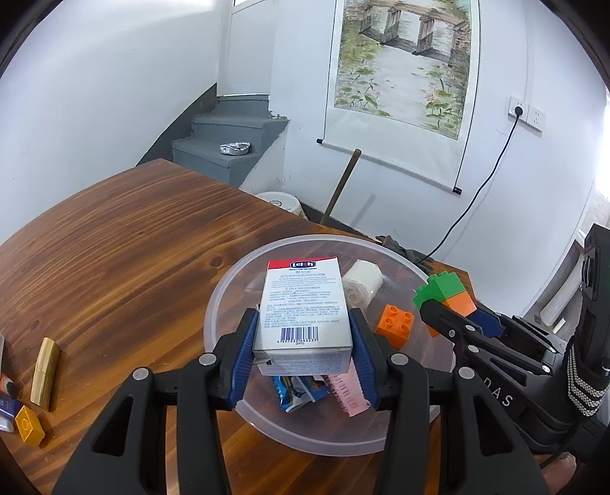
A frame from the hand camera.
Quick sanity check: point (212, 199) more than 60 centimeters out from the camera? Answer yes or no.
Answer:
No
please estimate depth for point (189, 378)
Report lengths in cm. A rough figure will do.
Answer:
Roughly 6 centimeters.
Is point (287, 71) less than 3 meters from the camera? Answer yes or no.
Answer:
Yes
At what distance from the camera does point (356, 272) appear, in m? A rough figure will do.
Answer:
About 0.22 meters from the camera.
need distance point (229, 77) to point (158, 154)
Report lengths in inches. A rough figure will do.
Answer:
Around 35 inches.
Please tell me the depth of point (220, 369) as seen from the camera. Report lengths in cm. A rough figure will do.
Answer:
Close to 7 centimeters.
